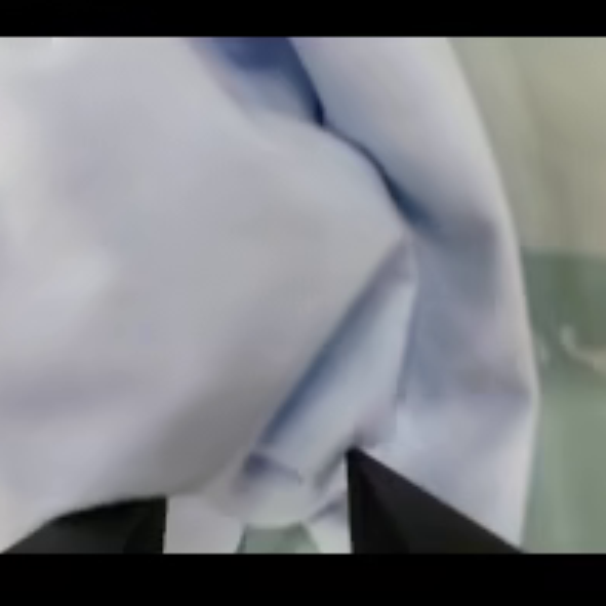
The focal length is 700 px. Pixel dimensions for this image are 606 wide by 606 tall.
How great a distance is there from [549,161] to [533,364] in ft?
0.149

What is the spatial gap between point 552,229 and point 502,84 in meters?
0.031

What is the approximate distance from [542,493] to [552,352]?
38 mm

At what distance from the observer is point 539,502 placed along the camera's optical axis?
0.574ft

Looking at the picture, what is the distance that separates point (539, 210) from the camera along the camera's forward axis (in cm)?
15.1

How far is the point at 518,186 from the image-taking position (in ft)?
0.499

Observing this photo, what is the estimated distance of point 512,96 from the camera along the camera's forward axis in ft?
0.481

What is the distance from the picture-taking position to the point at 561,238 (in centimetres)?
15.1

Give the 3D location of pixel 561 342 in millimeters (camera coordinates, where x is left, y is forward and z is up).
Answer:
(-56, 158, -9)

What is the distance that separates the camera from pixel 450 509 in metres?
0.154

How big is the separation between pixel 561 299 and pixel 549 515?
0.056m

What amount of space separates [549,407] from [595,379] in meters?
0.013

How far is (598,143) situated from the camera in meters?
0.141

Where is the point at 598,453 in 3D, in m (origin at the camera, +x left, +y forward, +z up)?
(-0.066, 0.162, -0.034)

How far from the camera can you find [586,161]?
143 mm

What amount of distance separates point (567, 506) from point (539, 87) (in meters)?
0.096

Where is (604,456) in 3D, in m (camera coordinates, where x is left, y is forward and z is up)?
(-0.067, 0.162, -0.035)

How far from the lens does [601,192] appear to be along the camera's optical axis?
0.143m
